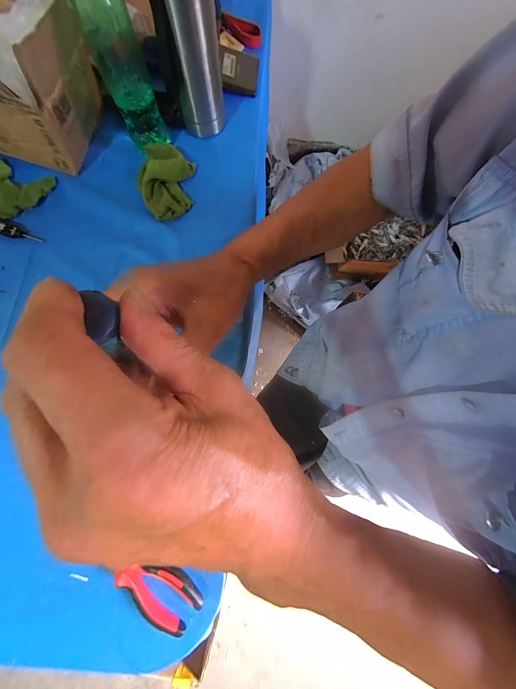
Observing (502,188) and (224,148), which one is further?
(224,148)

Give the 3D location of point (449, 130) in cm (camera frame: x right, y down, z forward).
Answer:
(15.5, -17.3, 19.8)

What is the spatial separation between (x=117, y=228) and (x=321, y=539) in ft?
1.566

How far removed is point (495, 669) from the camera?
0.449ft

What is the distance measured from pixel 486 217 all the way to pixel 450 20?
33.32 inches

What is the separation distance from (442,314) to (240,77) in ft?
1.754

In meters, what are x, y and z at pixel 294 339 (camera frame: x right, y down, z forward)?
(0.149, -0.019, 1.008)

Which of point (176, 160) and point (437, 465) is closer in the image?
point (437, 465)

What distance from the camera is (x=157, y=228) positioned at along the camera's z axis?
0.396m

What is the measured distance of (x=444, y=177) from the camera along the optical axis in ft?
0.691

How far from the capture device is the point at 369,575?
4.54 inches

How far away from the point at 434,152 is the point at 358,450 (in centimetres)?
34.2

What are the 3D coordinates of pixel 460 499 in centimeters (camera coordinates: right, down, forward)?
(18.0, 13.7, 21.7)

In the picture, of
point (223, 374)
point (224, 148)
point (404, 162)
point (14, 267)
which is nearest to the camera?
point (223, 374)

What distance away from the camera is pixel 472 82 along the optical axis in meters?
0.188

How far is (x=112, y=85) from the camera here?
34.7 centimetres

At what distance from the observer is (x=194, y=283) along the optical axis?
0.554 feet

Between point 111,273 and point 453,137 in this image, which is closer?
point 453,137

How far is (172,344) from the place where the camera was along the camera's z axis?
11.2cm

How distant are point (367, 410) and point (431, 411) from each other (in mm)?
82

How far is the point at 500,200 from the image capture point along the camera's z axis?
18.4cm

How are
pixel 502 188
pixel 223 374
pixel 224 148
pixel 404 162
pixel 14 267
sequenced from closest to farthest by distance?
pixel 223 374
pixel 502 188
pixel 404 162
pixel 14 267
pixel 224 148

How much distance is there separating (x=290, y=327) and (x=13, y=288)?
82.5 cm
